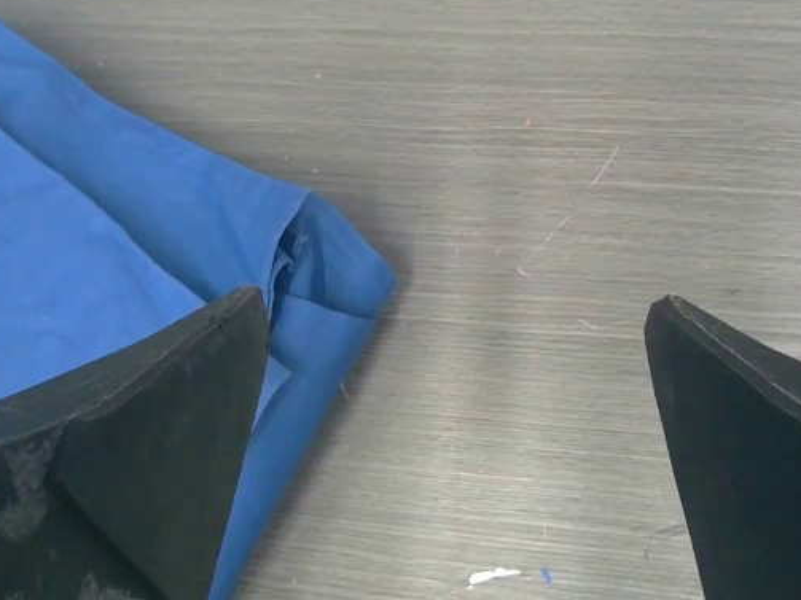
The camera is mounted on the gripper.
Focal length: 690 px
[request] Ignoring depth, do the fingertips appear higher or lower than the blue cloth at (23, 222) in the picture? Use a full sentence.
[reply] In the picture, the fingertips appear lower than the blue cloth at (23, 222).
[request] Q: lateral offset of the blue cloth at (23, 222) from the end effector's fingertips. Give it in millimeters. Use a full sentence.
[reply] The lateral offset of the blue cloth at (23, 222) from the gripper fingertips is 223 mm left.
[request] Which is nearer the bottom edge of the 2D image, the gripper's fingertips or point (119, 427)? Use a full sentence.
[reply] Point (119, 427) is nearer the bottom of the 2D image than the gripper's fingertips.
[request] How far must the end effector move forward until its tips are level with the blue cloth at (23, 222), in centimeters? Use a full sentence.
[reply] Only counting the approach direction, the blue cloth at (23, 222) is forward of the fingertip plane by 14.3 cm.
